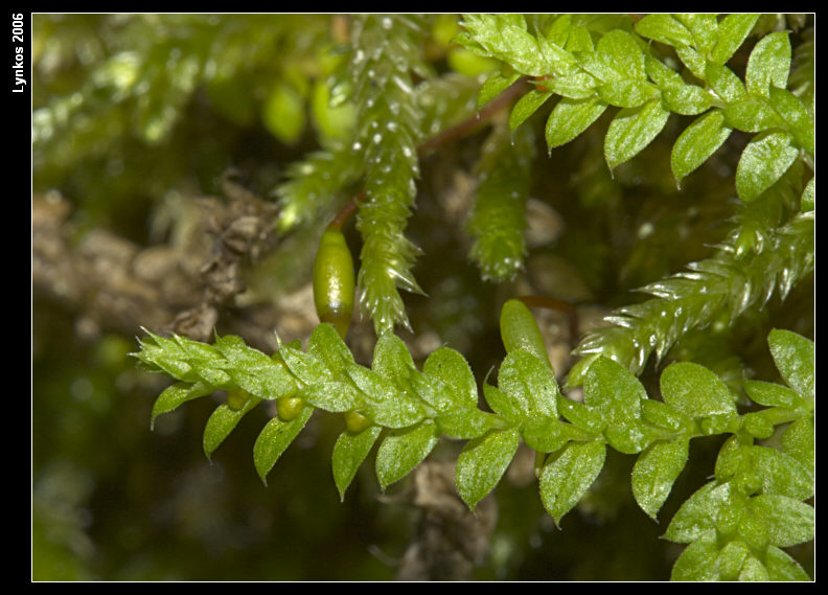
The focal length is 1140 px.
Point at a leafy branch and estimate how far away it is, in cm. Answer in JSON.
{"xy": [537, 420], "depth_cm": 2.6}
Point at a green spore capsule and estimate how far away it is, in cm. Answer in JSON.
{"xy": [334, 281], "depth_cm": 2.9}
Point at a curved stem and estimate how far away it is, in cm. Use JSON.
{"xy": [441, 140], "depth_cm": 3.4}
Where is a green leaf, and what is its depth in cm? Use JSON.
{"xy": [617, 404], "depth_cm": 2.6}
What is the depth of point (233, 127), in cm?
4.2
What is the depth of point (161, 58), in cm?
4.0
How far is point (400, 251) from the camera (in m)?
0.031
